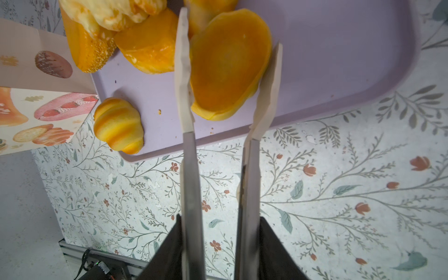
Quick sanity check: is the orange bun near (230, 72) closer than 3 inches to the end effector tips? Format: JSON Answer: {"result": false}
